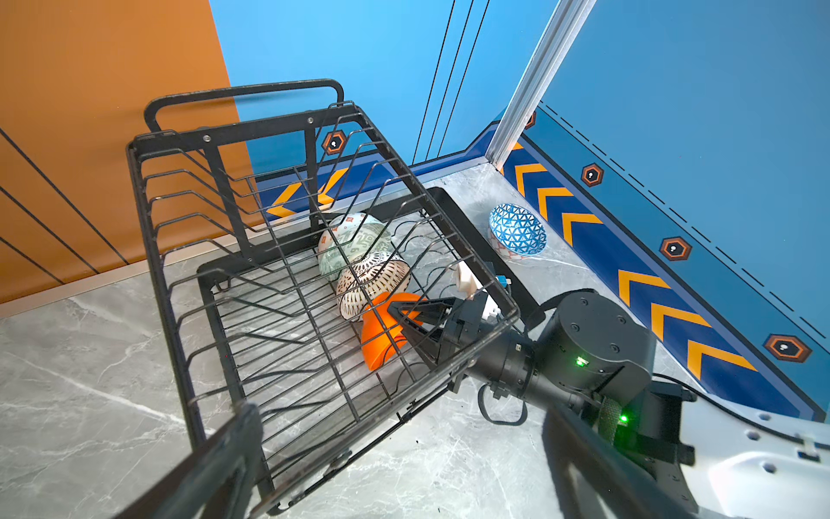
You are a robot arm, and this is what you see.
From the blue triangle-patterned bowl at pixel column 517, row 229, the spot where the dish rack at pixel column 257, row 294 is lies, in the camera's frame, 0.450m left, 0.104m down and 0.164m back.
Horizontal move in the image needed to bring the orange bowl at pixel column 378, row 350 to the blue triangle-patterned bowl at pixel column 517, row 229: right.
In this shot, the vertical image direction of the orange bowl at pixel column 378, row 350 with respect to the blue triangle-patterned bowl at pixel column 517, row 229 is down.
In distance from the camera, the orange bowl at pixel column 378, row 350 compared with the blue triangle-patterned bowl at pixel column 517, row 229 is closer.
